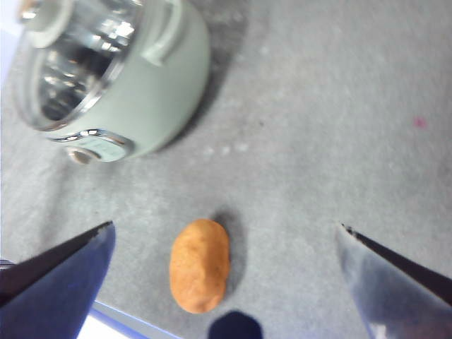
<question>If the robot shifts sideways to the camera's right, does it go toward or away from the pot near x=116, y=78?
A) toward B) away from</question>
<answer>B</answer>
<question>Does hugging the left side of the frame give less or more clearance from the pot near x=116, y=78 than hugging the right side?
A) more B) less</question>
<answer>B</answer>
